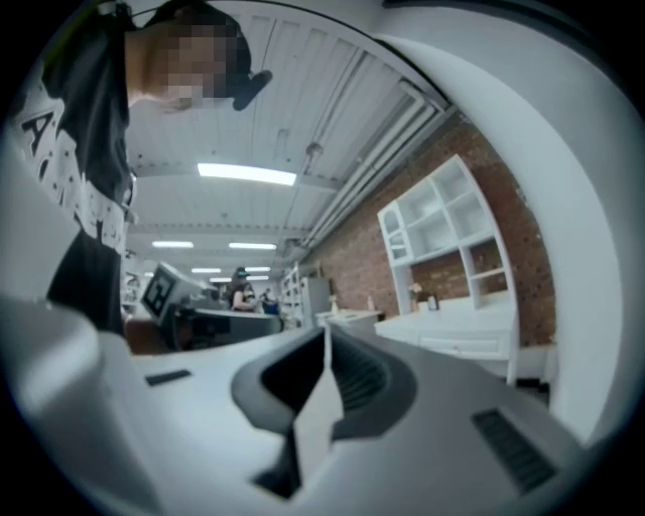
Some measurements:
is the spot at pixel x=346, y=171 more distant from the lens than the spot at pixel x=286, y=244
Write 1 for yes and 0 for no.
0
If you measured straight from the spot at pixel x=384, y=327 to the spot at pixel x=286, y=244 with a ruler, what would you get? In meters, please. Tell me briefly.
Best guess: 4.06 m.
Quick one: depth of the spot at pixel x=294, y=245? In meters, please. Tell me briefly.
4.35 m from the camera.
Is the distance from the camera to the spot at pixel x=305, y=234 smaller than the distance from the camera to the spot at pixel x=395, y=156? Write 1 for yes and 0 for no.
0
